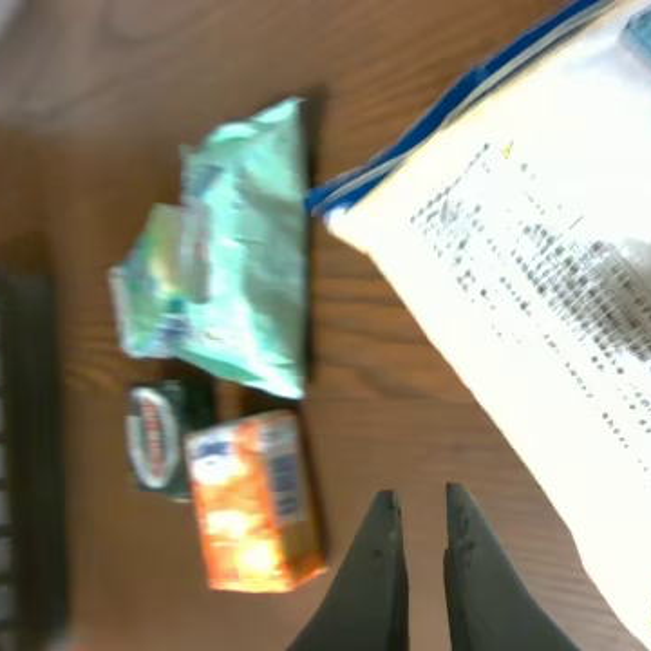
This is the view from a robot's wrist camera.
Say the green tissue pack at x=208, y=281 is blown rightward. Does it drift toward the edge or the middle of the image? the middle
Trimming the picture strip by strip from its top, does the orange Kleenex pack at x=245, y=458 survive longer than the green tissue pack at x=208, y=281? yes
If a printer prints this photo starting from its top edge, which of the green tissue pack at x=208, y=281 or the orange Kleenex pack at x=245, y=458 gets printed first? the green tissue pack
